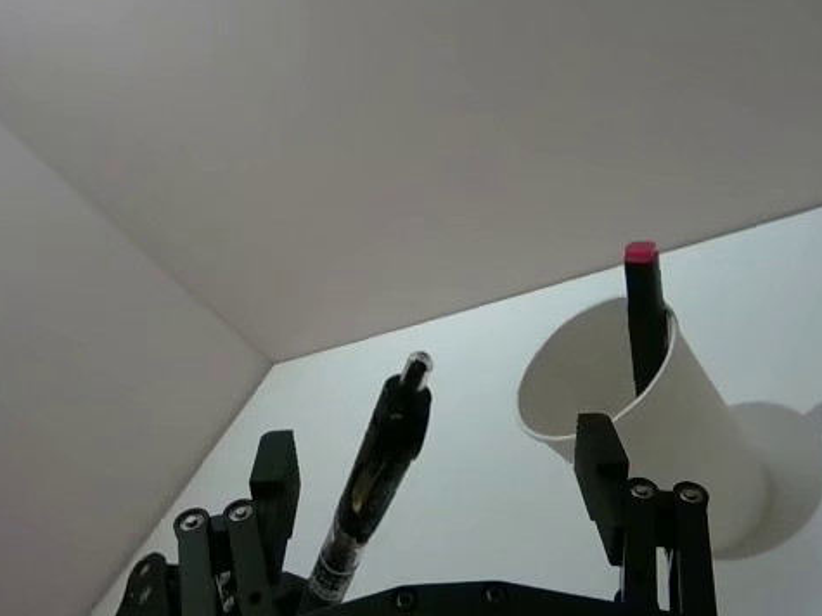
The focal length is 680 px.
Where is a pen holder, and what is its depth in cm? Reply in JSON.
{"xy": [679, 431], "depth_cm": 28.7}
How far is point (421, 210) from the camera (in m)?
0.639
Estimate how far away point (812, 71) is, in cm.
39.0
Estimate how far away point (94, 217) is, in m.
0.845
